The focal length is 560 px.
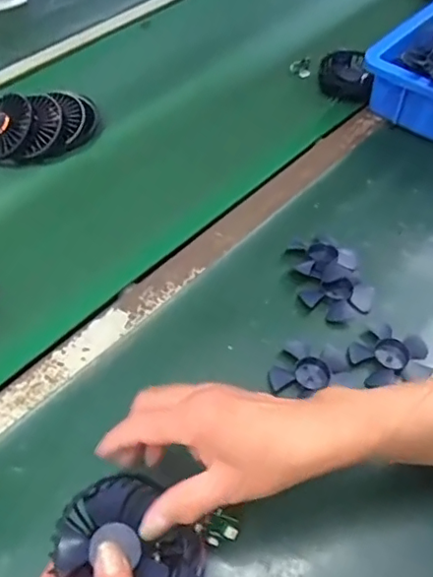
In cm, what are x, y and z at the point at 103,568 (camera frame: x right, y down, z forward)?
(-6.6, 16.4, 33.3)

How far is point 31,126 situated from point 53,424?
0.387 m

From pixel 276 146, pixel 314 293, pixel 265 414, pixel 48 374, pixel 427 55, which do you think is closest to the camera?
pixel 265 414

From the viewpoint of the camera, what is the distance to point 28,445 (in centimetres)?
45.1

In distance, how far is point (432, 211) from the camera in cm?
62.4

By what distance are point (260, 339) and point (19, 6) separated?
772mm

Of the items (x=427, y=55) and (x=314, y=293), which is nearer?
(x=314, y=293)

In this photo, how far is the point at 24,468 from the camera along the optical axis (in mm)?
441

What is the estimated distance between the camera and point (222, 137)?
72.3 centimetres

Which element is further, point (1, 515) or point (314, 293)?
point (314, 293)

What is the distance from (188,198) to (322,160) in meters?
0.172

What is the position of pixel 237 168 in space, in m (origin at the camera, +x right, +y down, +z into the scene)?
(0.027, -0.155, 0.717)

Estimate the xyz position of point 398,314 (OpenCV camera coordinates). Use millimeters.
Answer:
(174, 25, 539)

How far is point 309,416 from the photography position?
342 mm

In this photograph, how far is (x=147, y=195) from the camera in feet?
2.288

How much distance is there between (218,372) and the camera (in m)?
0.493

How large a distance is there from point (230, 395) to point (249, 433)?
0.029m

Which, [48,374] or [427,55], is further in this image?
[427,55]

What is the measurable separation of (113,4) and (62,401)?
0.748 meters

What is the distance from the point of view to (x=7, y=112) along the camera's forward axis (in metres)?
0.677

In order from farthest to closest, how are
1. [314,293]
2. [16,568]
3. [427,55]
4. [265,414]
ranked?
[427,55] > [314,293] > [16,568] > [265,414]

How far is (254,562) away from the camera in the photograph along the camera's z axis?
40.6 centimetres

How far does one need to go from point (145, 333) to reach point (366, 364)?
0.660ft
